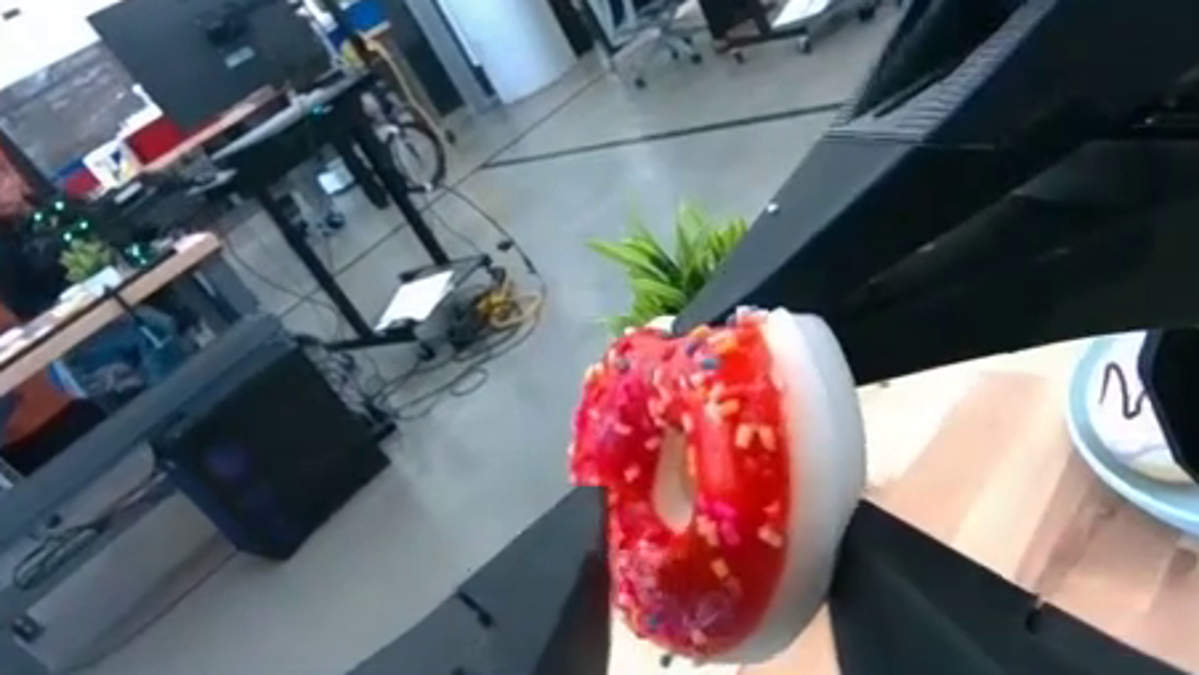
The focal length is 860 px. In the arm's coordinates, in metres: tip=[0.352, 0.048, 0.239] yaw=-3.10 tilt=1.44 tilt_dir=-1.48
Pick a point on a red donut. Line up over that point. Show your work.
Red donut: at (721, 445)
Spot straight below the gripper: (727, 528)
Error right in the picture: about 0.005 m
Error up in the picture: about -0.009 m, ignoring height (the point only appears above the landing spot because of the viewpoint)
Picture right, in the arm's axes = (cos(yaw), sin(yaw)) = (cos(-3.10), sin(-3.10)) = (-0.999, -0.042)
Picture up, in the arm's axes = (-sin(yaw), cos(yaw)) = (0.042, -0.999)
Move = error right * picture right + error up * picture up = 0.005 * (-0.999, -0.042) + (-0.009) * (0.042, -0.999) = (-0.005, 0.009) m
Goal = tip + move = (0.352, 0.048) + (-0.005, 0.009) = (0.347, 0.057) m
Distance to move = sqrt((-0.005)^2 + 0.009^2) = 0.010 m
Lined up before the move (within 0.02 m)? 0.010 < 0.02, so yes
